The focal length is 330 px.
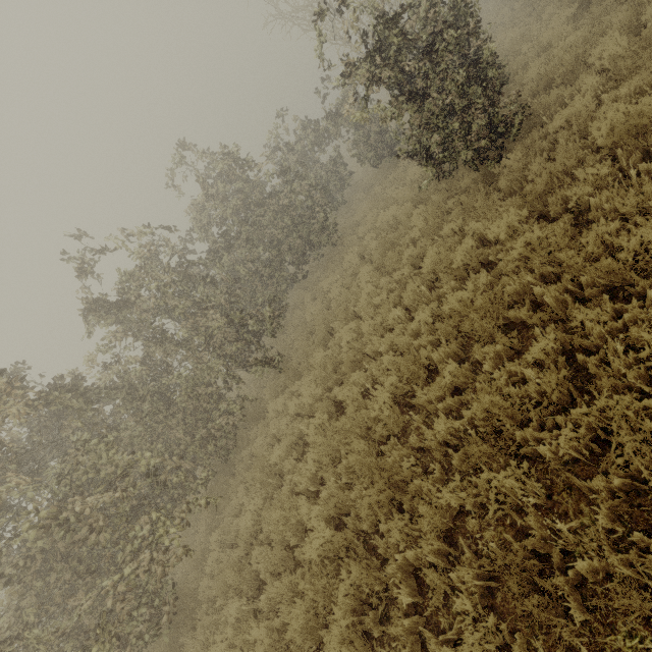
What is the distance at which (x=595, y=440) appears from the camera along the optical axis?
3.49m

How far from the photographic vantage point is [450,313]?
237 inches

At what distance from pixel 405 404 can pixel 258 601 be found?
14.9 feet

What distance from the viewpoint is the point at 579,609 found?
2.81 metres

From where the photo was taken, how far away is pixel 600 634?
2.73 meters

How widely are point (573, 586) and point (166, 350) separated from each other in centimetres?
912

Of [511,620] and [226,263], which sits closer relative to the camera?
[511,620]

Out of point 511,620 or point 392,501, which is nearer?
point 511,620

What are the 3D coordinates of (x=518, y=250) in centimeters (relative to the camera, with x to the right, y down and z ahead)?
(301, -119, 511)

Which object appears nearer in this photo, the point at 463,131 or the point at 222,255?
the point at 463,131

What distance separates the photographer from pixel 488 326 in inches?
194

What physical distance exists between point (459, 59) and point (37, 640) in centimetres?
1503

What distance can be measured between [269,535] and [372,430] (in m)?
3.32

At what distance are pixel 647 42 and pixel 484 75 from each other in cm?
270

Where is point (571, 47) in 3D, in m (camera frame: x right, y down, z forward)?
(5.84, -6.64, 7.77)

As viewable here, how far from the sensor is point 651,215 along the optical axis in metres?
3.98

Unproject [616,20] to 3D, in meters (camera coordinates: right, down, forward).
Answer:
(6.15, -6.46, 6.90)

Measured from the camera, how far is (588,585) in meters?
2.94

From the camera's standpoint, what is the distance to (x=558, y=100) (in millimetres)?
7137

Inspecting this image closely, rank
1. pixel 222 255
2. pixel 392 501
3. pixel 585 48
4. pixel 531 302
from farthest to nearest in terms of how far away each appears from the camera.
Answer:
pixel 222 255 → pixel 585 48 → pixel 531 302 → pixel 392 501

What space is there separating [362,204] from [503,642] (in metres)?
15.2

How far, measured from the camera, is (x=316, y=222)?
1316 cm

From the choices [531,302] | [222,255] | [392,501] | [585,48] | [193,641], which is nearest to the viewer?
[392,501]
